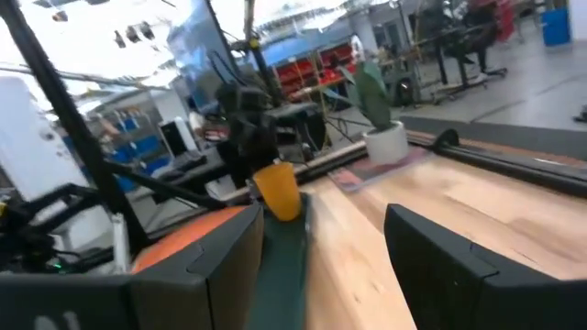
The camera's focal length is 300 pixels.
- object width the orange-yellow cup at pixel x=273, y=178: 3 inches
